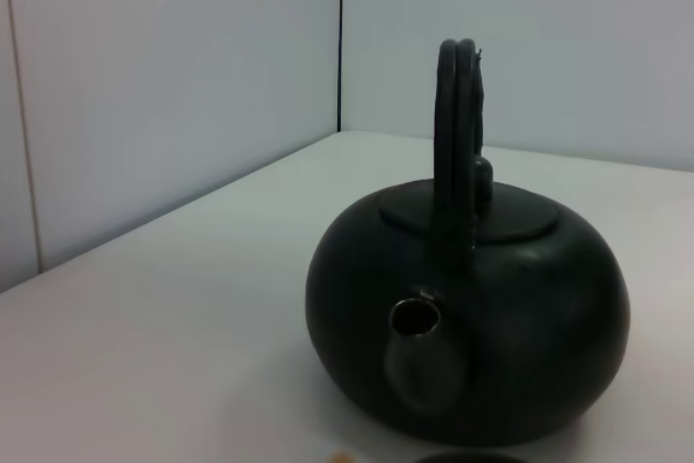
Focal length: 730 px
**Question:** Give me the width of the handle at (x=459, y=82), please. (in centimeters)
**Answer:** 1.6 centimeters.

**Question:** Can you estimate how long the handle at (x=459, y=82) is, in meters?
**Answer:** 0.085 meters.

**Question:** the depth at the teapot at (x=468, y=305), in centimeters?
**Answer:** 26.5 centimeters.

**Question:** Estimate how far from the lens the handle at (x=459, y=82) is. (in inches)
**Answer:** 10.5 inches.

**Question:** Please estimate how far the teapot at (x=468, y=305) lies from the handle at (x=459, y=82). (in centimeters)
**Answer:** 8.1 centimeters.

